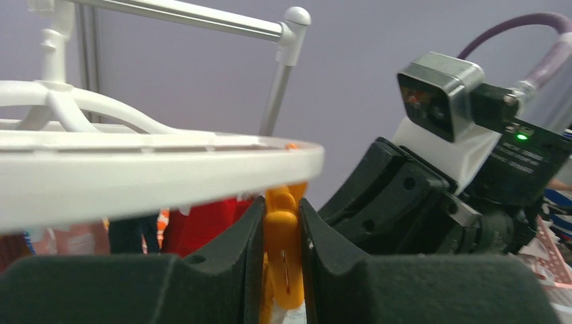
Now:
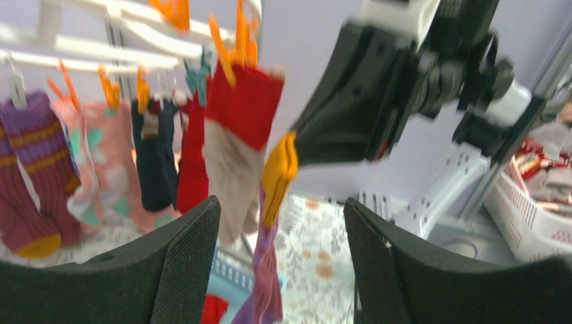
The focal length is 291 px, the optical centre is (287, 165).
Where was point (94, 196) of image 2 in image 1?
hidden
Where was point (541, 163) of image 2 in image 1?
hidden
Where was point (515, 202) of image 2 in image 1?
hidden
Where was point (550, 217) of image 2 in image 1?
hidden
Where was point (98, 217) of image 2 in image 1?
hidden
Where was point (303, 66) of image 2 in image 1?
[302, 125]
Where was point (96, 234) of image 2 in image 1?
hidden
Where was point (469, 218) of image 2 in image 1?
hidden
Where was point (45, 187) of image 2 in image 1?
out of view
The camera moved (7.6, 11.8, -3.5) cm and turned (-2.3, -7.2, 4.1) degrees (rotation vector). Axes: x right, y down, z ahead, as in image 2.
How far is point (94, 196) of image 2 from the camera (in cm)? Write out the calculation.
Match in image 1: hidden, so can't triangulate
Estimated depth ~ 54.5 cm
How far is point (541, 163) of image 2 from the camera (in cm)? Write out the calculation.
Match in image 1: hidden, so can't triangulate
Estimated depth ~ 77.0 cm
